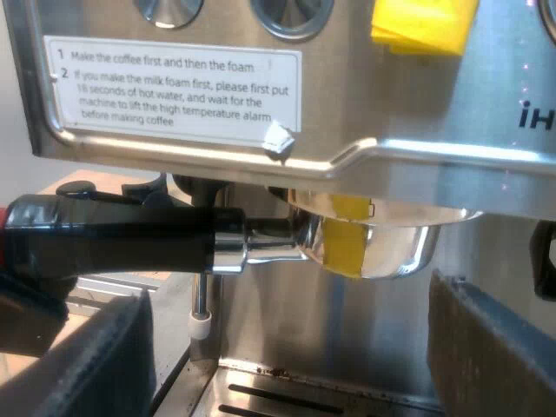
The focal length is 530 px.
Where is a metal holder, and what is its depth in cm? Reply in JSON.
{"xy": [395, 250], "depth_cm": 18.6}
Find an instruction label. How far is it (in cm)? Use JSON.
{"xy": [174, 88], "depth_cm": 14.5}
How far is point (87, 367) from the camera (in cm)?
7.7
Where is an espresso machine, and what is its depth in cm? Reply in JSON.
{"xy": [408, 166], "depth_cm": 13.8}
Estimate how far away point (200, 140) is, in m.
0.149
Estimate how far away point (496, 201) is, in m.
0.136
